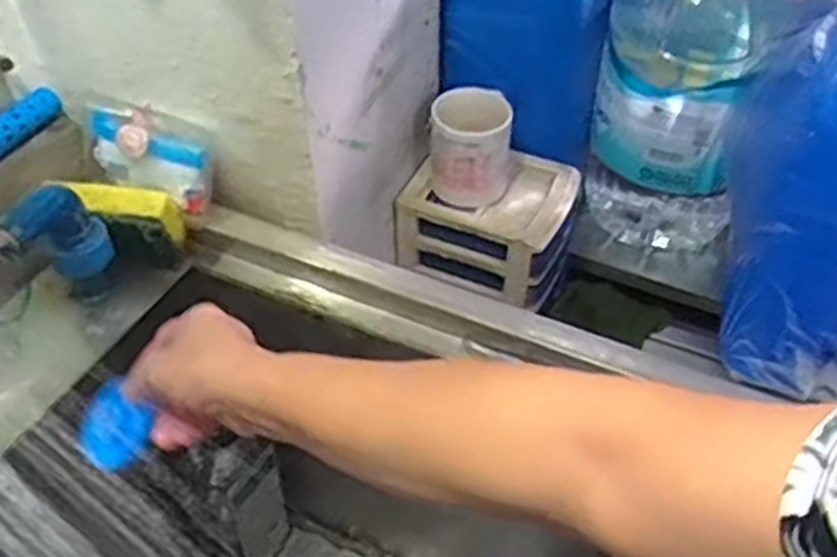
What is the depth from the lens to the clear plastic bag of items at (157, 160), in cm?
72.4
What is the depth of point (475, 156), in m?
0.849
